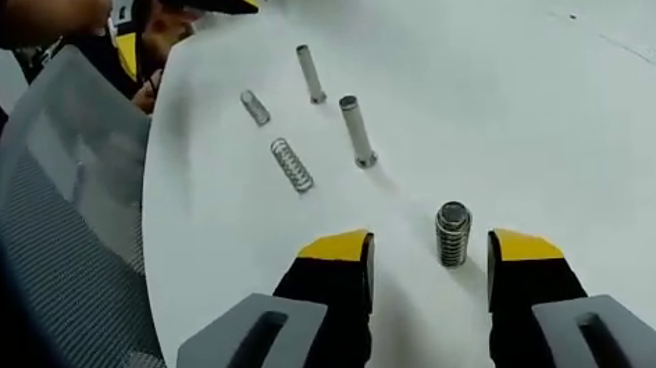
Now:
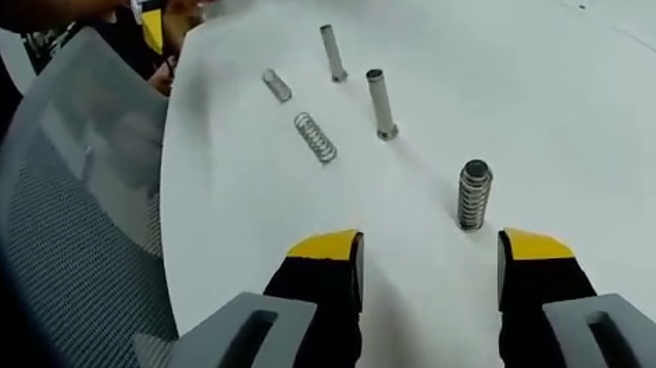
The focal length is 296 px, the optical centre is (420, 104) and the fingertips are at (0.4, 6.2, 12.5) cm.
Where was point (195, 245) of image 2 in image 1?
[176, 269]
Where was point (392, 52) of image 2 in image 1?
[373, 71]
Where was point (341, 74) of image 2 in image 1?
[319, 95]
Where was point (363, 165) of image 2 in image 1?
[341, 195]
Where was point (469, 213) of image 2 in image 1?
[449, 252]
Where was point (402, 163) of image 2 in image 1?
[381, 192]
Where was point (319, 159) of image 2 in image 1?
[296, 188]
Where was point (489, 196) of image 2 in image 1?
[469, 236]
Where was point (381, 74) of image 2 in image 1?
[355, 101]
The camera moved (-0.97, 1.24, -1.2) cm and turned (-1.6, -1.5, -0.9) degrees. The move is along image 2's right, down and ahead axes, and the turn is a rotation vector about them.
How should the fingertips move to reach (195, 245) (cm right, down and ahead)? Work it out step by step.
Match in image 1: (176, 269)
Lens distortion: too large to triangulate
Depth by eye ≈ 15.3 cm
Right of the camera ≈ -16.8 cm
Down from the camera ≈ 10.5 cm
From the fingertips = (right, down, depth) - fingertips = (-16.8, 10.5, 15.3) - (0.4, 6.2, 12.5) = (-17.2, 4.3, 2.8) cm
Would the fingertips close on that exact spot? no
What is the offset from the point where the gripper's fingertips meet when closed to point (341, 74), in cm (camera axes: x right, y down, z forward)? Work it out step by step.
Match in image 1: (319, 95)
Lens distortion: too large to triangulate
Depth by eye ≈ 28.3 cm
Right of the camera ≈ -7.8 cm
Down from the camera ≈ -3.0 cm
From the fingertips = (right, down, depth) - fingertips = (-7.8, -3.0, 28.3) - (0.4, 6.2, 12.5) = (-8.2, -9.2, 15.8) cm
Would the fingertips close on that exact spot? no
